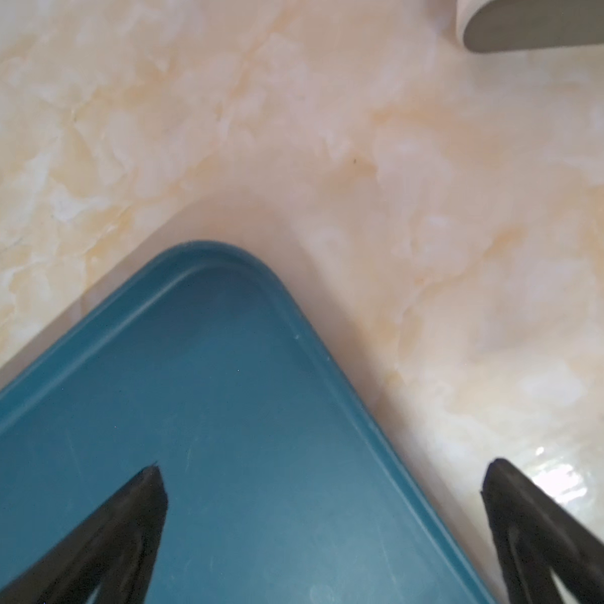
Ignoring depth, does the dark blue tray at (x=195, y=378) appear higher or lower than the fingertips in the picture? Higher.
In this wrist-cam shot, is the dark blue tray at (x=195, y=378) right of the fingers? No.
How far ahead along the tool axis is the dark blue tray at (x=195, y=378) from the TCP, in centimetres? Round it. 5 centimetres.
